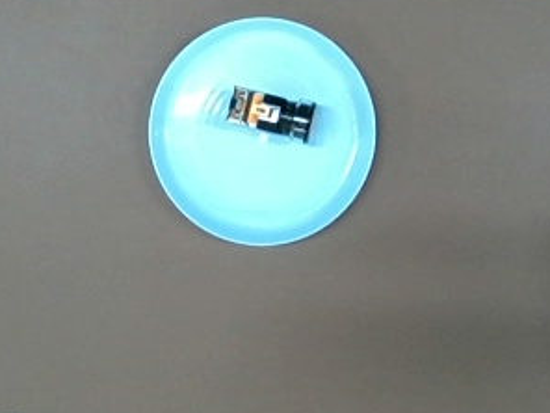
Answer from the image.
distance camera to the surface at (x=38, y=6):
595 millimetres.
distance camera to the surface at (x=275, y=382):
619 millimetres.
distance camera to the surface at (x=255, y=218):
604 millimetres.
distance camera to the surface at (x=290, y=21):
596 millimetres.
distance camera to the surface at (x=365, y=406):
621 millimetres.
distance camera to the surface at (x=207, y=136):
599 millimetres.
